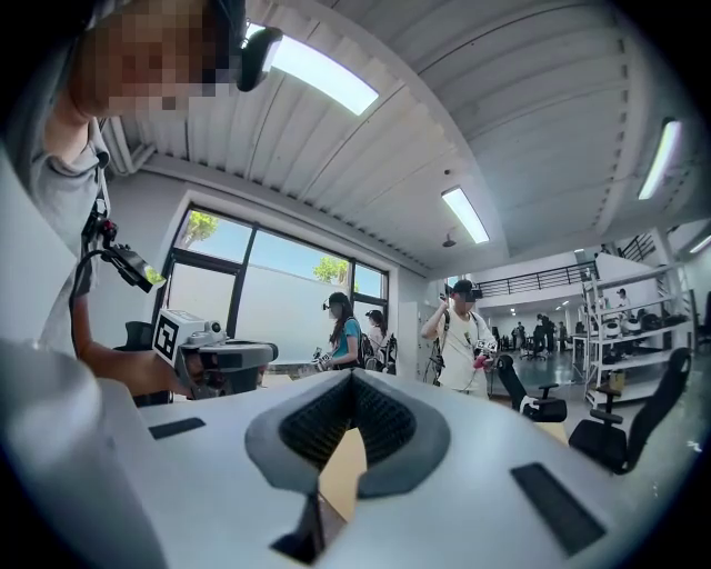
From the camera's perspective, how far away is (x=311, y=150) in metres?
1.401

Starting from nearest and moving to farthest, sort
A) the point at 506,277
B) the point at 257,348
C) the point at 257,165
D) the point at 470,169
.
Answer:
the point at 257,348 < the point at 470,169 < the point at 257,165 < the point at 506,277

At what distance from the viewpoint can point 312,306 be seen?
8.544 ft

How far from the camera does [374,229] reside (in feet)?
8.880

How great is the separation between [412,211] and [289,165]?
1.695 m

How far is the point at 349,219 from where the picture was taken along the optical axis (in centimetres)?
250.7

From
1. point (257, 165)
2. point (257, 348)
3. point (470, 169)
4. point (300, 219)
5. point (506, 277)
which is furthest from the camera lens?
point (506, 277)

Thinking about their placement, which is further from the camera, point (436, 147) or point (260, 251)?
point (260, 251)

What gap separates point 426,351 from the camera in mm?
2819

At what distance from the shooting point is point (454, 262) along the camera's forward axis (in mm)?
3527

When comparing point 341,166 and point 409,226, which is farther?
point 409,226

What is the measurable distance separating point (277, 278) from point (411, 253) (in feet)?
8.616

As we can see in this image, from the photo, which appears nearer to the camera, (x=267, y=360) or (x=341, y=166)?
(x=267, y=360)

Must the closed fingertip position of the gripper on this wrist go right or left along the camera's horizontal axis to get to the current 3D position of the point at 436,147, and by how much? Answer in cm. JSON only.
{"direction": "right", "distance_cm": 79.0}

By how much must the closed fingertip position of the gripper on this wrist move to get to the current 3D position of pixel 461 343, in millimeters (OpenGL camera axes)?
(836, -378, -1027)

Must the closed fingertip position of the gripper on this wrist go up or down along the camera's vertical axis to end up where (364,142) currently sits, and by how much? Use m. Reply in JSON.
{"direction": "up", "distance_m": 1.424}

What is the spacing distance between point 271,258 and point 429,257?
10.103 feet

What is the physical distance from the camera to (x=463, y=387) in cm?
101.2

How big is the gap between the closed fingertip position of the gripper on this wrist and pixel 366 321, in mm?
3102

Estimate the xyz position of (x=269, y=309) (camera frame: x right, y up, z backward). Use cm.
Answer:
(-117.0, -30.0, -219.2)

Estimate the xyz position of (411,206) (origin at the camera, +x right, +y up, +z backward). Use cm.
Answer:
(78.6, 111.2, -209.3)

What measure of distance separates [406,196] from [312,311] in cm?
212.2

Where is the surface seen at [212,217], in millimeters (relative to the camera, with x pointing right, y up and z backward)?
(-1873, 941, -1759)

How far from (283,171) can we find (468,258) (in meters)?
3.784

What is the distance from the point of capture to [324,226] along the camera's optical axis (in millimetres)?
2350

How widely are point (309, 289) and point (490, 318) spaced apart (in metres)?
8.543

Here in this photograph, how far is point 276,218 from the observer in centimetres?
200.0
